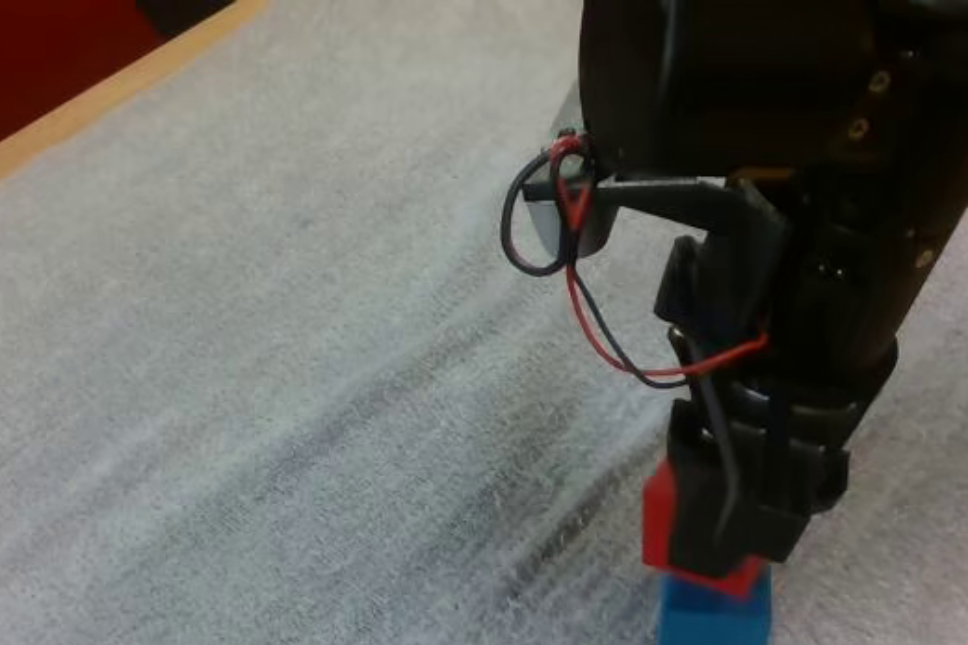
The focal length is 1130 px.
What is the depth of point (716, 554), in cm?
36.3
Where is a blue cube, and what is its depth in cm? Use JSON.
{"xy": [708, 631], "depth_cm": 41.7}
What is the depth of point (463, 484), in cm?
50.8
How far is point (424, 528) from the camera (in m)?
0.494
